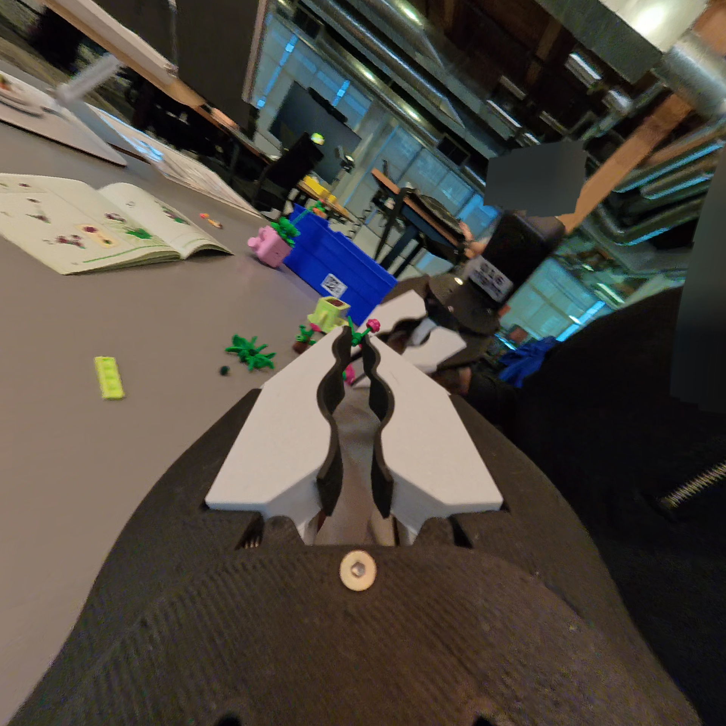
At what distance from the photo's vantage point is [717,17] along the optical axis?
6.716ft

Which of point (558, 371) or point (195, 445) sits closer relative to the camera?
point (195, 445)

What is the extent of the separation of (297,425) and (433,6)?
5991 mm

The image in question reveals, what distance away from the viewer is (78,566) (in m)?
0.112

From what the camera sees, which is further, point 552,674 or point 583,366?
point 583,366

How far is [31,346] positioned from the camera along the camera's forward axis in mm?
161

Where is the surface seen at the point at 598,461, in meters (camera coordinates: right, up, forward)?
(0.190, -0.080, 0.245)

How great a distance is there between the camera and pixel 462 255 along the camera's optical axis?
66.82 inches

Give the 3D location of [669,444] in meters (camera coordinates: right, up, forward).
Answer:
(0.214, -0.057, 0.213)

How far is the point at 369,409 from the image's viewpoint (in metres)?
0.368

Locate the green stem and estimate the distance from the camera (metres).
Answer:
[358, 334], 0.140 metres

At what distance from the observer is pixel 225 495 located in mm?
65

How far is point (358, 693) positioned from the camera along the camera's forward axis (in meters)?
0.038

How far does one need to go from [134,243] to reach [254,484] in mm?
307

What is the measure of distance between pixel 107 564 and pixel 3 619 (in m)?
0.083

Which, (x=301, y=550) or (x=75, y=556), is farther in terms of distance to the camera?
(x=75, y=556)

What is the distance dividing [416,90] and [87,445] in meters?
6.360

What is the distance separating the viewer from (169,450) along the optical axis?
0.548 ft
